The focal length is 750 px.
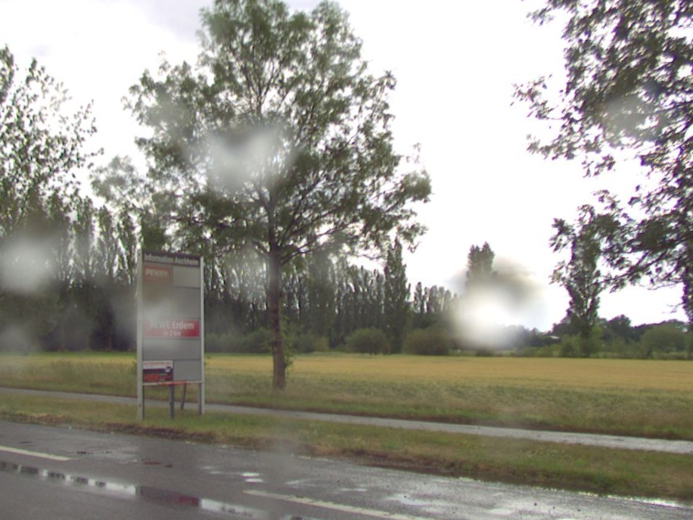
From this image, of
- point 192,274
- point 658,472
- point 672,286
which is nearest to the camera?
point 658,472

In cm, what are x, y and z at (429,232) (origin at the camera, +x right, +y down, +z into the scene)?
(201, -65, 2000)

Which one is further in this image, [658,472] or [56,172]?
[56,172]

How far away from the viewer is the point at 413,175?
19.8m

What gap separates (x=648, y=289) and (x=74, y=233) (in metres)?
24.2

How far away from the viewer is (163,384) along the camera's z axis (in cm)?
1454

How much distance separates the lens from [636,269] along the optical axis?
16396 millimetres

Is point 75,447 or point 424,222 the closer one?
point 75,447

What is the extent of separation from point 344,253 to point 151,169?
274 inches

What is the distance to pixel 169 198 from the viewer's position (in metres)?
19.5

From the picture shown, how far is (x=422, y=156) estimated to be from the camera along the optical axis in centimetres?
2250

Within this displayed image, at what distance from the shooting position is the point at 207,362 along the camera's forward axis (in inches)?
617

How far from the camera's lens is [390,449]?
11.2 metres

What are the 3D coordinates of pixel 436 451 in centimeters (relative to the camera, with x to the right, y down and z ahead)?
(133, 282, 1168)

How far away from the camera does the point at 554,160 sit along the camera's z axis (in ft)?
45.9

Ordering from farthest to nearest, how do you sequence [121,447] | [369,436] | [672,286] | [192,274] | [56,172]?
[56,172] > [672,286] > [192,274] > [369,436] > [121,447]

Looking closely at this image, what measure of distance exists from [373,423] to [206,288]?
440cm

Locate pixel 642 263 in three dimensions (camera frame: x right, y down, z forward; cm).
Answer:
(581, 12, 1645)

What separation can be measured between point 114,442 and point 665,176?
11483 mm

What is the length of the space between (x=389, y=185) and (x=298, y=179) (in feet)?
13.4

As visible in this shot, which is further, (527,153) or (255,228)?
(255,228)

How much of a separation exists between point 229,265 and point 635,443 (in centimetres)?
1454

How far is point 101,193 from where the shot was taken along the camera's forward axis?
2083 cm
